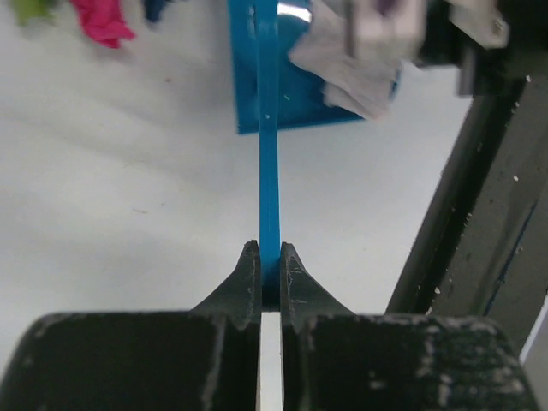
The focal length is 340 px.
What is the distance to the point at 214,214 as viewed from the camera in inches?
10.89

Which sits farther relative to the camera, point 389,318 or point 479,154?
point 479,154

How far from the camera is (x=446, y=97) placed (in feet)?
0.964

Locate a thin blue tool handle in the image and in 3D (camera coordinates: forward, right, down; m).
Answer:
(270, 171), at (0.140, -0.003, -0.016)

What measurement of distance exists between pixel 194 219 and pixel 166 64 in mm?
122

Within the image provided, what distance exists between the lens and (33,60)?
23.9 centimetres

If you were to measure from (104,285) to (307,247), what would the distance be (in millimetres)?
171

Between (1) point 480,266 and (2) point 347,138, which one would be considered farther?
(1) point 480,266

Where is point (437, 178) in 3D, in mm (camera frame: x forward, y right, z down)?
(305, 148, -28)

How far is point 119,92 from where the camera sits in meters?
0.251

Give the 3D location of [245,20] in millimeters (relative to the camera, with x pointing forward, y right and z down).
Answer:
(240, -22, -136)

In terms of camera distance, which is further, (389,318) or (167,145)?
(167,145)

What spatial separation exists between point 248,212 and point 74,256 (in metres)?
0.142

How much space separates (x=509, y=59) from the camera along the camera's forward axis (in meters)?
0.121

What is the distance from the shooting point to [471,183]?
0.312 meters

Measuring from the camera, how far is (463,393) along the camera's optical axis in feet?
0.100

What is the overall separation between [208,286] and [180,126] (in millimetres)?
134

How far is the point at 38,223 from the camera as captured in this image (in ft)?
0.842
